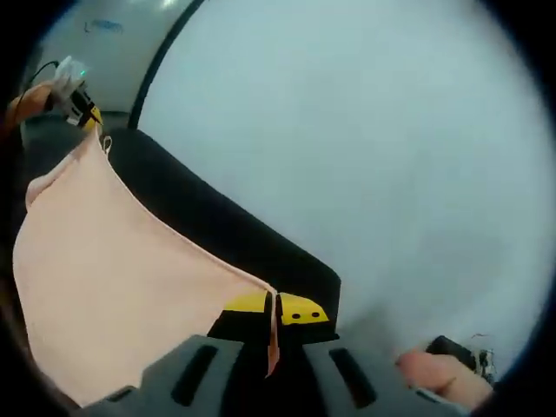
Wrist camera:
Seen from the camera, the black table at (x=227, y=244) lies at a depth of 41 cm.
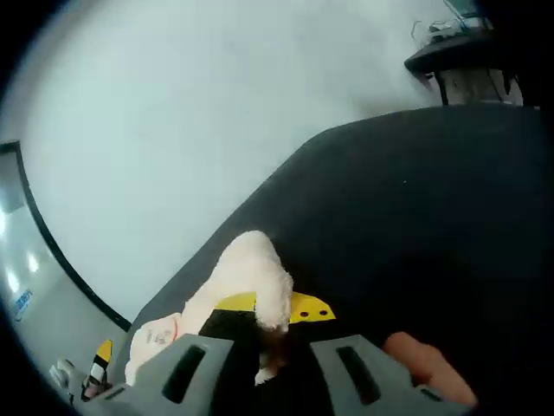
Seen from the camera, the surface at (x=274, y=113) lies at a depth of 51 cm.
